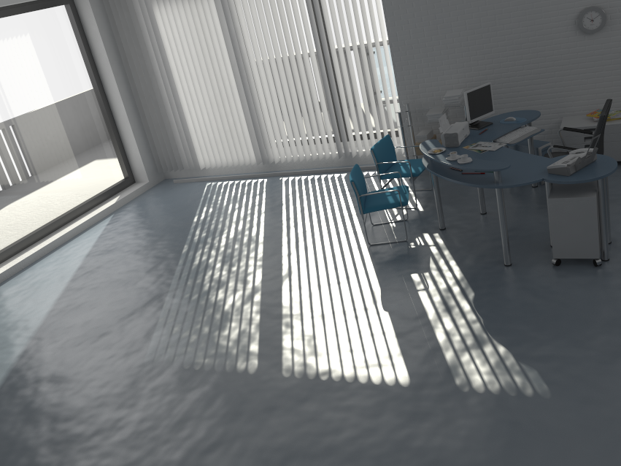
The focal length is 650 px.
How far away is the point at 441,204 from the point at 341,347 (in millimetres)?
2086

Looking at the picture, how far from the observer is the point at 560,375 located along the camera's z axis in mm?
4059

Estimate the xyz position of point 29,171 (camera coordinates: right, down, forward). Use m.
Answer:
(-3.66, -0.81, 8.53)

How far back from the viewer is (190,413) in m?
4.58

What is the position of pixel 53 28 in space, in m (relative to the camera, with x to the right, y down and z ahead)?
(-3.52, -2.80, 8.91)

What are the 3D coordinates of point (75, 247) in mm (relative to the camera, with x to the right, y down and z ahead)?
(-2994, 179, 8344)

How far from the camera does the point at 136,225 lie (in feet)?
28.3

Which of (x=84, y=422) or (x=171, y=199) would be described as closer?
(x=84, y=422)

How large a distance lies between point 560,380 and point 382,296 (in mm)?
1778

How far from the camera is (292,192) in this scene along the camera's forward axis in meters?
8.44

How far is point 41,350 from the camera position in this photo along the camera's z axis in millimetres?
5946

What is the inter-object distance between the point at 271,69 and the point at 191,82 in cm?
117

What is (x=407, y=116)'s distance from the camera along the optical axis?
318 inches

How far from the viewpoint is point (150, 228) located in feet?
27.5

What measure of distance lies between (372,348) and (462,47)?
421 cm

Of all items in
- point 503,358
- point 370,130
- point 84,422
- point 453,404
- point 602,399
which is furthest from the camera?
point 370,130

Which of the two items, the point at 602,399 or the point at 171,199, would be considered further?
the point at 171,199

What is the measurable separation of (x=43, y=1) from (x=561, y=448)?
27.3ft

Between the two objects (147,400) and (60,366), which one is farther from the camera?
(60,366)

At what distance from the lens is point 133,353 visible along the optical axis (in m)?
5.52

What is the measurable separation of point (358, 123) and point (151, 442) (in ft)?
18.9

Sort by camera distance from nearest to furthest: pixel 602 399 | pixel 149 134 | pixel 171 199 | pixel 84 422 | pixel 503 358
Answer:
pixel 602 399
pixel 503 358
pixel 84 422
pixel 171 199
pixel 149 134

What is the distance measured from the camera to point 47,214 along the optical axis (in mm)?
8767
